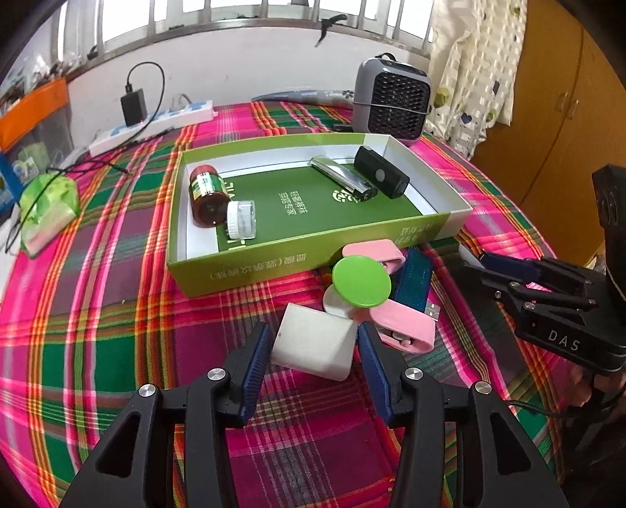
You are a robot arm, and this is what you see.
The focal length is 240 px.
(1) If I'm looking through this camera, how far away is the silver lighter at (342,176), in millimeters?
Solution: 221 mm.
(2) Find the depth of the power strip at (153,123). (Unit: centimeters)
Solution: 29.4 cm.
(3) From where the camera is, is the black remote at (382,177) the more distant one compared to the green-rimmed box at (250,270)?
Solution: Yes.
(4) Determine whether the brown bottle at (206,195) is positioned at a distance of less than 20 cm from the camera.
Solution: Yes.
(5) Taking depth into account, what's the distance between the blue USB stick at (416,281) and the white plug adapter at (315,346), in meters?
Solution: 0.081 m.
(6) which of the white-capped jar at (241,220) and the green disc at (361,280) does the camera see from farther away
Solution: The white-capped jar.
